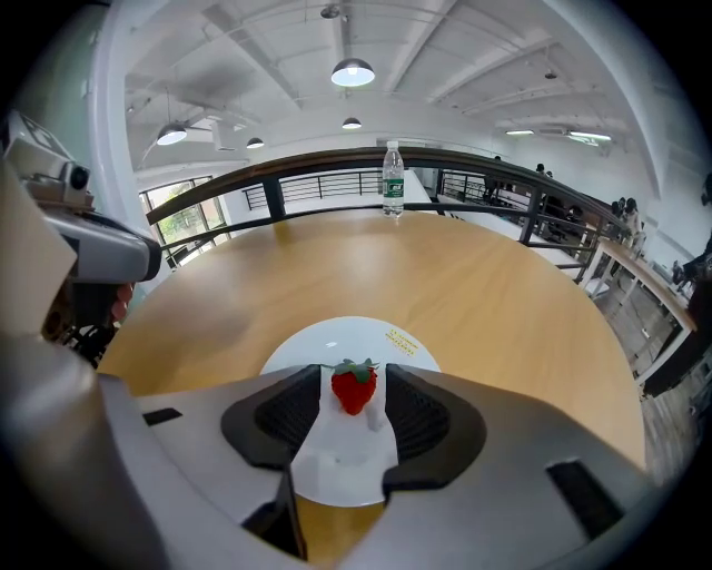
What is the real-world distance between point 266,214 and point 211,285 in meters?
5.86

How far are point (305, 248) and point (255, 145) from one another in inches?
222.23

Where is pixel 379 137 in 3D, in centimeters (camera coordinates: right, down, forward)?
(74.0, -441.9, 423.5)

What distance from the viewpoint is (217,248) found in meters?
0.44

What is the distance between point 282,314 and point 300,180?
19.725 feet

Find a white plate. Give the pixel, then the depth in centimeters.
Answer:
(335, 333), 16.7 centimeters

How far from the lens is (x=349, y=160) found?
54.7cm

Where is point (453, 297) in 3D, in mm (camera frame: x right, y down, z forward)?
(131, 23, 207)

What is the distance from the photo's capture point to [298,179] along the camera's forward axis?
471.7 centimetres

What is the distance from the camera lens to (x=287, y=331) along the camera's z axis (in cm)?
18.0

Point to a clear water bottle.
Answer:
[391,178]

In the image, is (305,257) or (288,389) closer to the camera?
(288,389)

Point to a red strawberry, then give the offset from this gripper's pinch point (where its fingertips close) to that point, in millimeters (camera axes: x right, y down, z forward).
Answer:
(354,389), offset (6, 15, -13)

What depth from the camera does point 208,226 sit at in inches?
160.63

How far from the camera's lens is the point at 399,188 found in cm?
45.7

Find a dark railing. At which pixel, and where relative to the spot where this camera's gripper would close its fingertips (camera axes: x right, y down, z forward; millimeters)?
[335,168], offset (-71, -479, 462)

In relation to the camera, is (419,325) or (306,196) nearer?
(419,325)

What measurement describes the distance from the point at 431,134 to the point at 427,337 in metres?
6.62

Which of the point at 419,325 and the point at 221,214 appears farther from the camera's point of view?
the point at 221,214

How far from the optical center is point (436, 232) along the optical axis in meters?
0.40

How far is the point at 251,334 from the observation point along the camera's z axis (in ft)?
0.58
